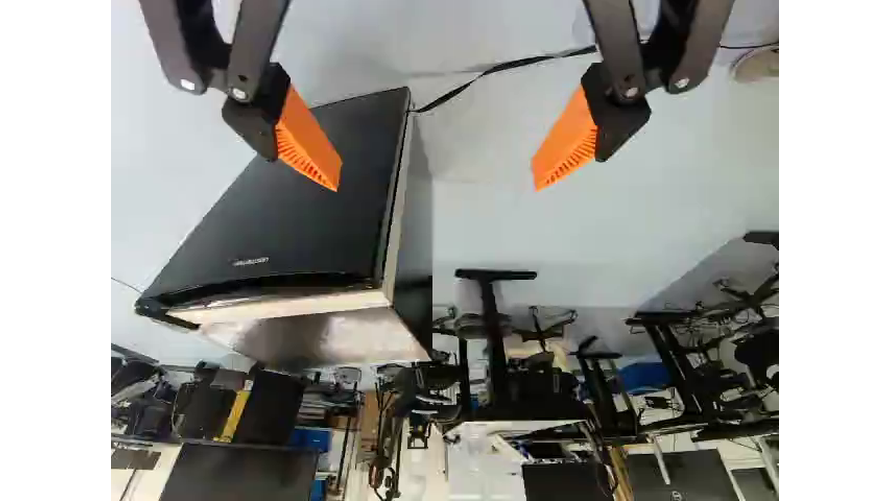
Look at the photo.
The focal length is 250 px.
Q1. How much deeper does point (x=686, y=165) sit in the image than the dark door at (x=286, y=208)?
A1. 23.2 in

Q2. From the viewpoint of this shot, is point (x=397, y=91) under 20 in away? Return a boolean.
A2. False

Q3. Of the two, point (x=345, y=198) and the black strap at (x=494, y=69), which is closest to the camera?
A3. Point (x=345, y=198)

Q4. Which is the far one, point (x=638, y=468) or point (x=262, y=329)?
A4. Point (x=638, y=468)

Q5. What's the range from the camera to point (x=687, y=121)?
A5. 37.8 in

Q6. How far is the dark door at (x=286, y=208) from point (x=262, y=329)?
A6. 9.9 in

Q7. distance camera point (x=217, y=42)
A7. 4.0 in

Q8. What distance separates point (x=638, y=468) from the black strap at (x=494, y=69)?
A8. 105.8 in

